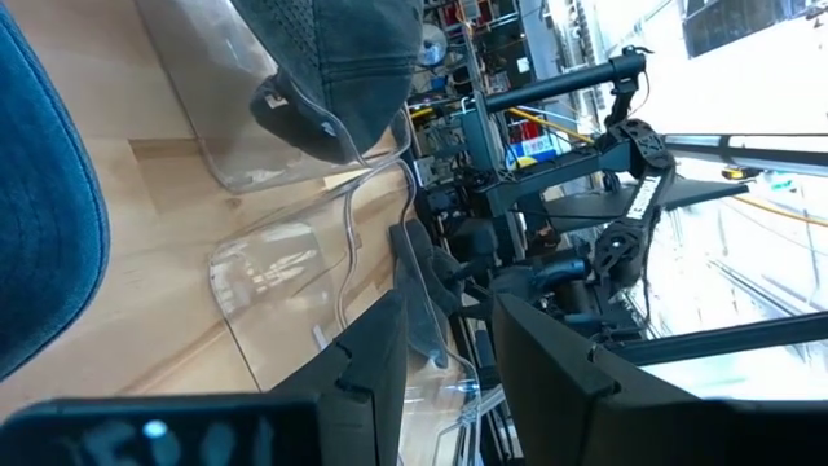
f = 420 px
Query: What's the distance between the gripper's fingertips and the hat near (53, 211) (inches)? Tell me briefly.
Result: 5.5 in away.
